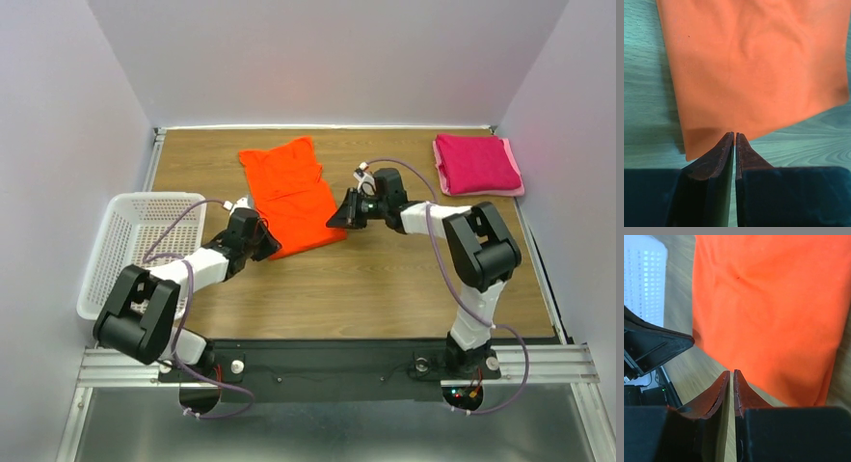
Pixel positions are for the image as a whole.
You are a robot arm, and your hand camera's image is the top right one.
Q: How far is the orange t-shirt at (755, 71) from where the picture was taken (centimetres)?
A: About 17.5 centimetres.
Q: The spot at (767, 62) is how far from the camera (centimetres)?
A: About 18.0 centimetres.
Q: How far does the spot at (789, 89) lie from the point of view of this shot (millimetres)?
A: About 206 millimetres.
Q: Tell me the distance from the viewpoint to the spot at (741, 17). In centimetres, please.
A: About 15.5 centimetres.
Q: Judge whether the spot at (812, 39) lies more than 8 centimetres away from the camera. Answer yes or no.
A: Yes.
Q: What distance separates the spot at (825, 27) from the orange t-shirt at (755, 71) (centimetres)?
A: About 11.2 centimetres.
